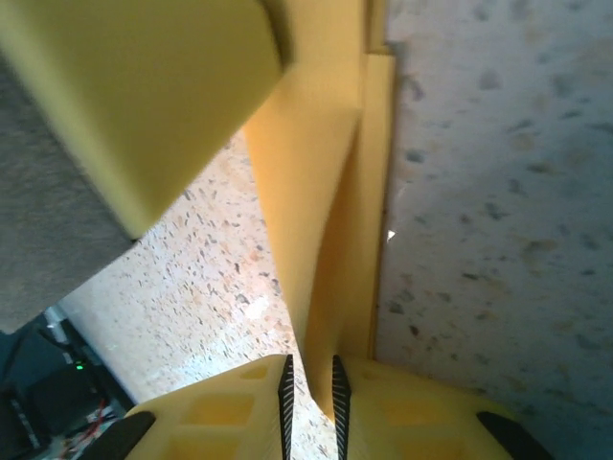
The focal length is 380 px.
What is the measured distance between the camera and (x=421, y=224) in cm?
6.5

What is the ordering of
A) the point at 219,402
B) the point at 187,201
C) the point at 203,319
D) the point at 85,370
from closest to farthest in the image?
the point at 219,402, the point at 187,201, the point at 203,319, the point at 85,370

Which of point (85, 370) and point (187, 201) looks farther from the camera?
point (85, 370)

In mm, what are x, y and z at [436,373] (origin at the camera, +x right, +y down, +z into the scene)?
(26, 28, 76)

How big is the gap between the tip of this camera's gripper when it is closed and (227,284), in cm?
4.6

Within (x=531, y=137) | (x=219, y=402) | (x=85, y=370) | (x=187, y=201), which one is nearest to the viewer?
(x=531, y=137)

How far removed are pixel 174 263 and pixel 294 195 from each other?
88 millimetres

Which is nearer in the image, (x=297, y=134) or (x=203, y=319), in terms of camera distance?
(x=297, y=134)

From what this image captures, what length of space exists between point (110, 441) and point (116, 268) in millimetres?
183

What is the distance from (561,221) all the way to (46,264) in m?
0.074

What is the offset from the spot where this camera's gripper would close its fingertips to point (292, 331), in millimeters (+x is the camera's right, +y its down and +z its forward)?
(-6, -7, 15)

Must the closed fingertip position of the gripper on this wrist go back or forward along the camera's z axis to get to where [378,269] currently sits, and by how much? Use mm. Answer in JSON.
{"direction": "back", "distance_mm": 17}

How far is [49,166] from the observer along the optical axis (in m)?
0.047

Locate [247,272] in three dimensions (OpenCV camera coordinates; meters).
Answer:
(-0.018, 0.012, 0.113)

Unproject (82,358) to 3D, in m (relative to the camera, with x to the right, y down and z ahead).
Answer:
(-0.262, 0.146, 0.432)

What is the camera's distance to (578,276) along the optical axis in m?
0.051

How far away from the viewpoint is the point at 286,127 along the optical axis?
76 millimetres

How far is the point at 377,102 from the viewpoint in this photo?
6.0cm

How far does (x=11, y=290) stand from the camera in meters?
0.058

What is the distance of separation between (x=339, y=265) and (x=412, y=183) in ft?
0.085

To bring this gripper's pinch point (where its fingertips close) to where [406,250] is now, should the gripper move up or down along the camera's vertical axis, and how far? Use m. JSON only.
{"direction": "up", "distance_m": 0.032}

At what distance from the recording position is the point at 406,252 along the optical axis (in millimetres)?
69

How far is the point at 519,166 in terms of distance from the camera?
0.166 feet

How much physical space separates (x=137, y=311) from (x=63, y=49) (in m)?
0.207

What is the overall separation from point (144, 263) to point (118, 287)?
6.8 centimetres

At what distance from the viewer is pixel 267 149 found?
8.3 cm

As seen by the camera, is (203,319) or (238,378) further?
(203,319)
